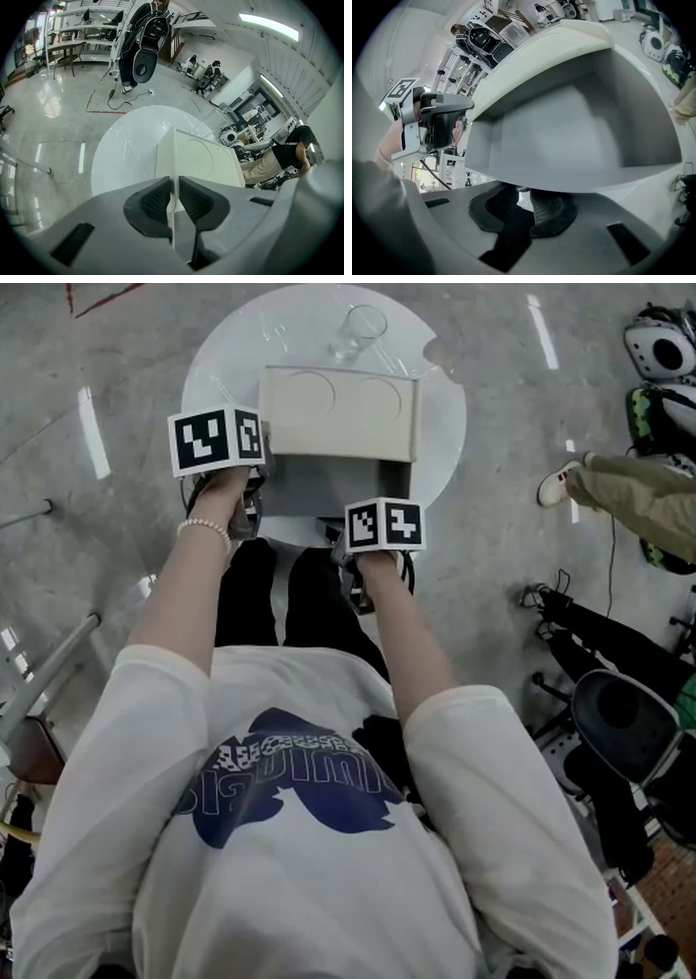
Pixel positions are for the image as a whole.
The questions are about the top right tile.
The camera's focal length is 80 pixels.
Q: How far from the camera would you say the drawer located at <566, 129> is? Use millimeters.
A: Roughly 92 millimeters.
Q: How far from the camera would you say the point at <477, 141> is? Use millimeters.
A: Roughly 149 millimeters.
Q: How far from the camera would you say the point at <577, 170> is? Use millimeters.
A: Roughly 86 millimeters.
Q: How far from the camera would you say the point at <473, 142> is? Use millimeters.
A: Roughly 144 millimeters.
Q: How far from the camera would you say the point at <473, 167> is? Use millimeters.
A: Roughly 137 millimeters.
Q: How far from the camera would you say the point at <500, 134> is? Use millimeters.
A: Roughly 158 millimeters.
